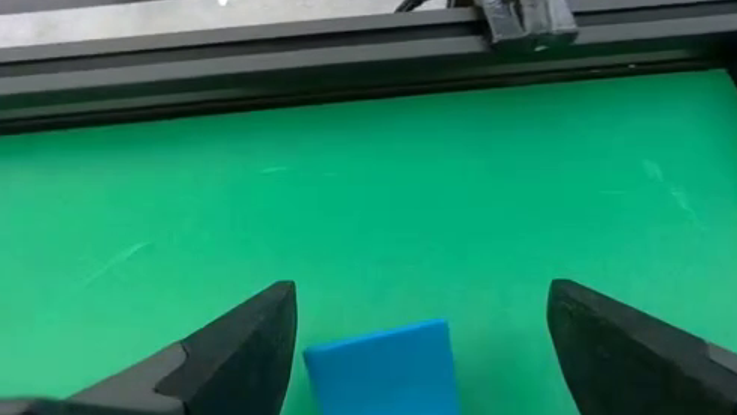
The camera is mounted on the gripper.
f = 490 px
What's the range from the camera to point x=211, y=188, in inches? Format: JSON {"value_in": 5.7}
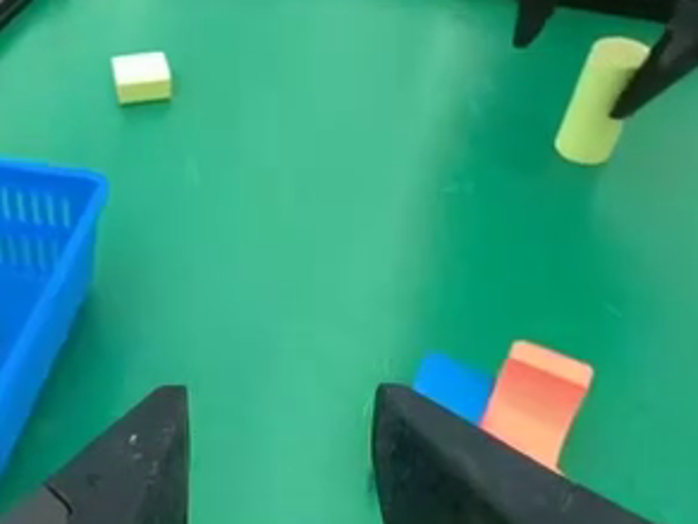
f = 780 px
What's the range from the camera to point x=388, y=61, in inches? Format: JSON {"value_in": 20.2}
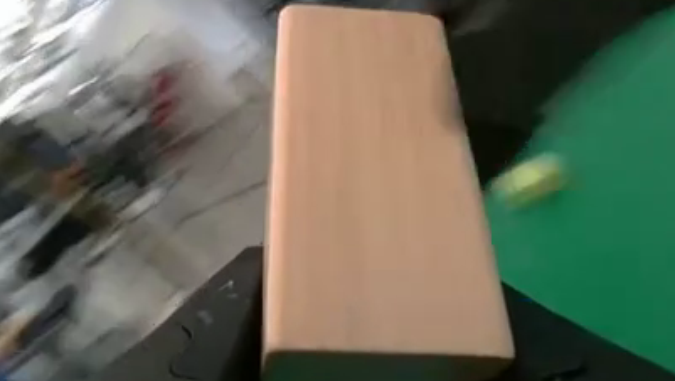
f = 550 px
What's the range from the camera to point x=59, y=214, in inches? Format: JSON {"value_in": 109.0}
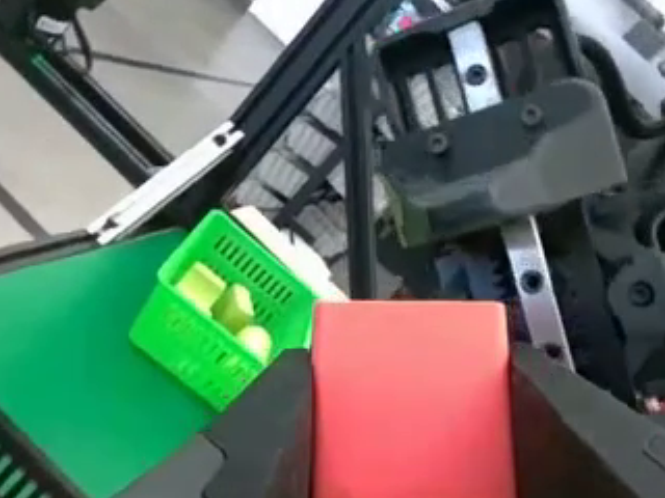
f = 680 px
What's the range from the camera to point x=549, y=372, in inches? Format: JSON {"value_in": 3.7}
